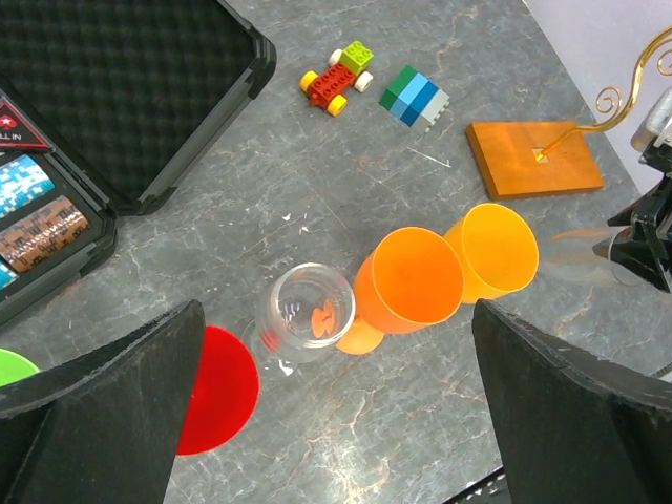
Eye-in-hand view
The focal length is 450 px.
farther item, the spot at (386, 205) vs the spot at (361, 365): The spot at (386, 205)
line length the spot at (197, 63) to the spot at (11, 286): 0.246 metres
the spot at (183, 224) depth beyond the spot at (197, 63): 0.088 metres
foreground pick, the spot at (11, 286) vs the spot at (224, 312): The spot at (11, 286)
